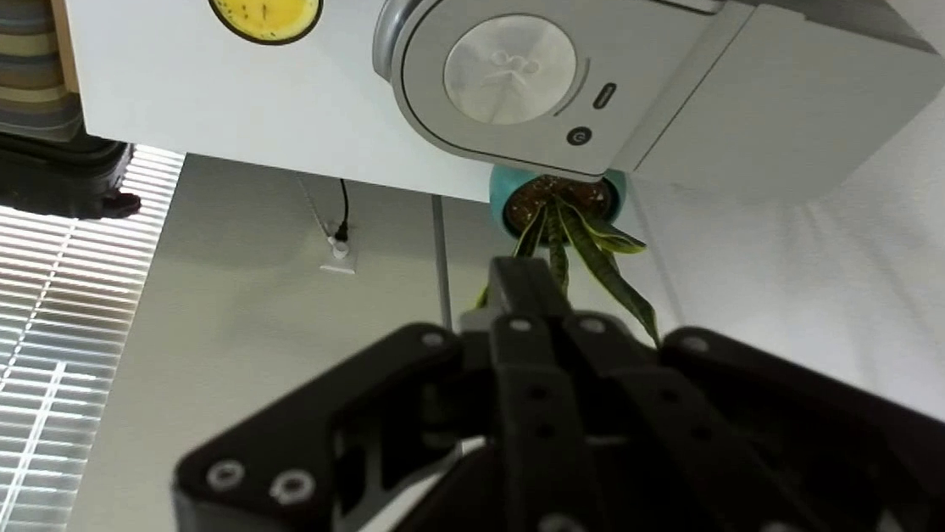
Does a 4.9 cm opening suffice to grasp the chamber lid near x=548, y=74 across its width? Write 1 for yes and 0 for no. 0
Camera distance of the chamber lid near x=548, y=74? 29.2 cm.
